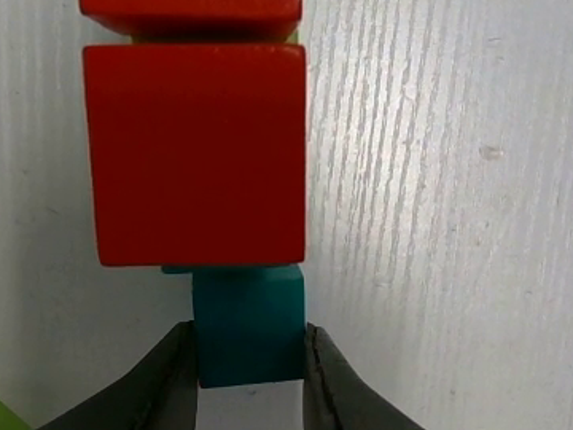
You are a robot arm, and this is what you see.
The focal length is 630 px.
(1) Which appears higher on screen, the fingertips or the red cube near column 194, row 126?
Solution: the red cube near column 194, row 126
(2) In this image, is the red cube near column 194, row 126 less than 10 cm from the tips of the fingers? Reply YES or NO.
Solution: YES
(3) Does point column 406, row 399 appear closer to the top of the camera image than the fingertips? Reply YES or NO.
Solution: NO
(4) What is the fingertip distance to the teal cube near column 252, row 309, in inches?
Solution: around 0.5 in
